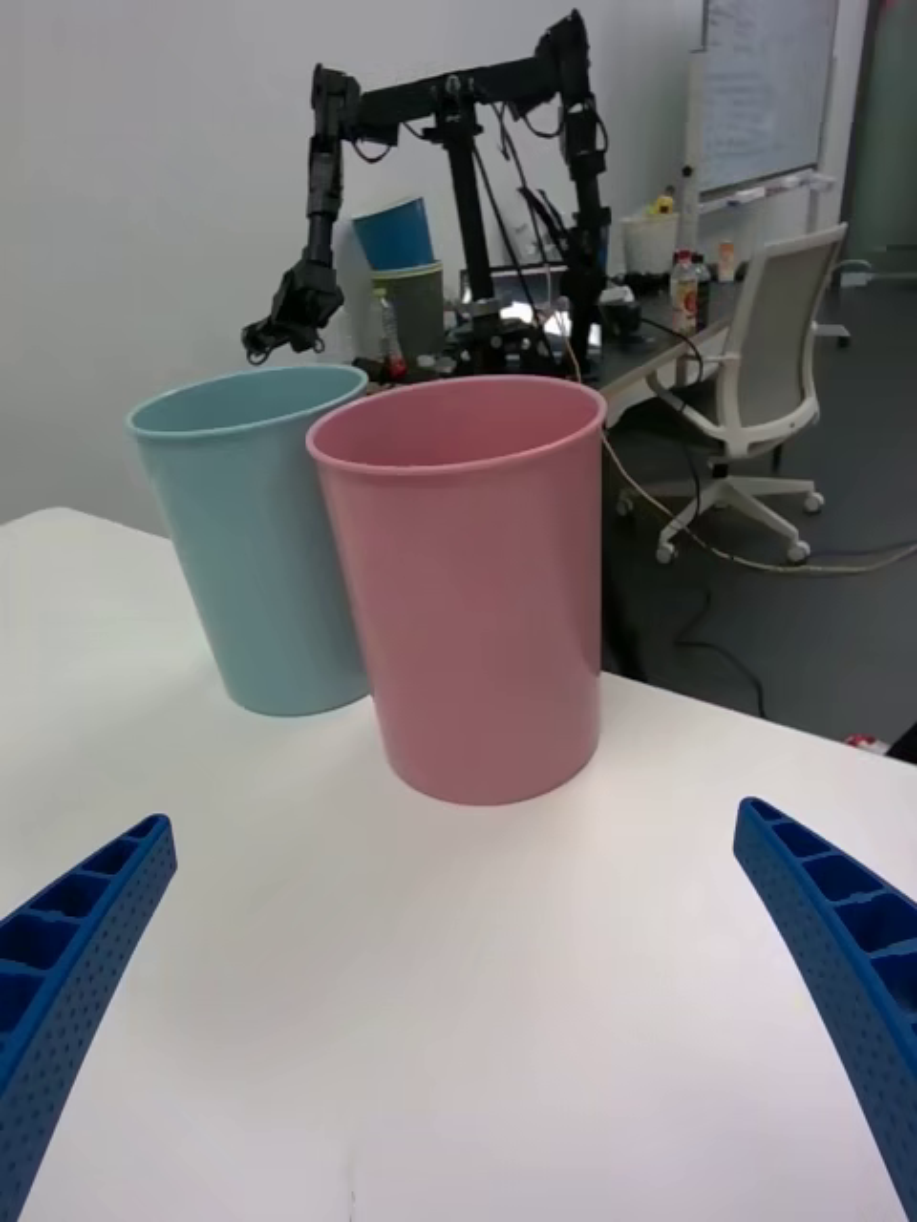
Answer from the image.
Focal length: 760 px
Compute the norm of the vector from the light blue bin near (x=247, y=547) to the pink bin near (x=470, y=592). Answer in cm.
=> Approx. 18.0 centimetres
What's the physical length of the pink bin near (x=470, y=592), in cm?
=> Approx. 26.5 centimetres
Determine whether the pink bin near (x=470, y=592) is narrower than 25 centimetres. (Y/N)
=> Y
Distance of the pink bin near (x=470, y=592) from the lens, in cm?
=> Approx. 38.0 centimetres
